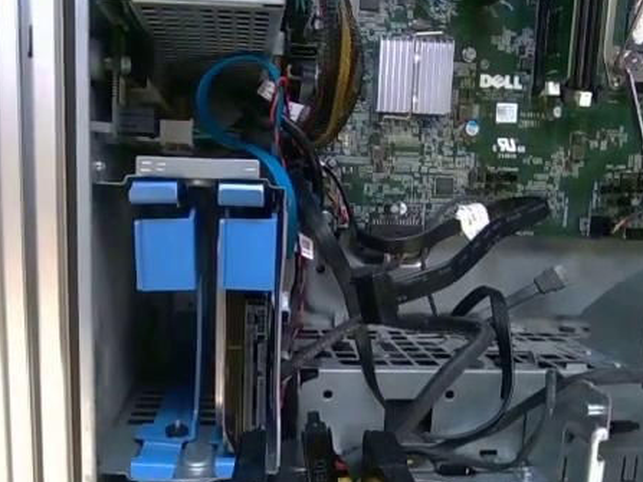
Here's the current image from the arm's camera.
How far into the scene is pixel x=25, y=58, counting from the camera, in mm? approx. 336 mm
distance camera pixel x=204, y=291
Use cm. approx. 22.1 cm
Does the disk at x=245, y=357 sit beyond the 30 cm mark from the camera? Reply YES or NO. NO
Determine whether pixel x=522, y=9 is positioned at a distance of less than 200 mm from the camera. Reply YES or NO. NO
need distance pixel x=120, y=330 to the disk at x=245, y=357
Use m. approx. 0.072 m
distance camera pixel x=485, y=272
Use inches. approx. 14.7 in
